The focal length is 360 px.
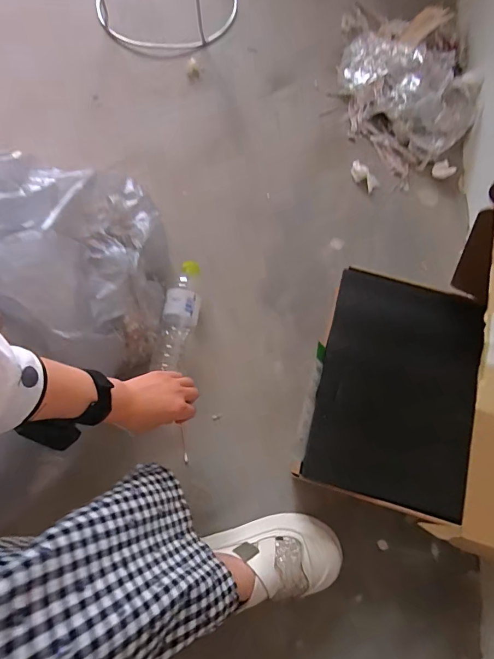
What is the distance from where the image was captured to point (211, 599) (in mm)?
398

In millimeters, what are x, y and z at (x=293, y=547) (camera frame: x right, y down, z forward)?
(66, 313, 521)

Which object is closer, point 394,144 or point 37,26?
point 394,144

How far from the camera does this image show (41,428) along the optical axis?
384mm

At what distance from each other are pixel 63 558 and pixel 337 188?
2.553 feet

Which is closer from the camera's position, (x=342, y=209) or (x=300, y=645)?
(x=300, y=645)

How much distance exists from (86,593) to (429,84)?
40.74 inches

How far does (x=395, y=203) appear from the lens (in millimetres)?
765

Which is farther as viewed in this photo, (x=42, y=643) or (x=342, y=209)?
(x=342, y=209)

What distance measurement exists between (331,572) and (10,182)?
2.456 feet

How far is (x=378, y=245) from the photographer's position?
729 millimetres

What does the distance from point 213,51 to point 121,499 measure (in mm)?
994

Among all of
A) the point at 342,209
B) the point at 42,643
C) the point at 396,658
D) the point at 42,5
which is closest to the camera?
the point at 42,643

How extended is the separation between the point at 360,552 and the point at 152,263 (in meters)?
0.60

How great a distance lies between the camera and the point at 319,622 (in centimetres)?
55.7

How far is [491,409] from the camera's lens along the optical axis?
0.31m

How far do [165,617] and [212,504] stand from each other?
257 mm

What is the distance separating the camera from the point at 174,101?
0.85 m

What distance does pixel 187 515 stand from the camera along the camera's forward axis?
0.48 metres

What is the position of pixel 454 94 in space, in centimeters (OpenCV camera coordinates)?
(44.6, -50.3, 77.7)

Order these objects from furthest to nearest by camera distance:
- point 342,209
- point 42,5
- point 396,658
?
point 42,5 → point 342,209 → point 396,658

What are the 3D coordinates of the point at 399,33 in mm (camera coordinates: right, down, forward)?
(365, -706, 864)

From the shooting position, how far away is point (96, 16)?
93.0 centimetres
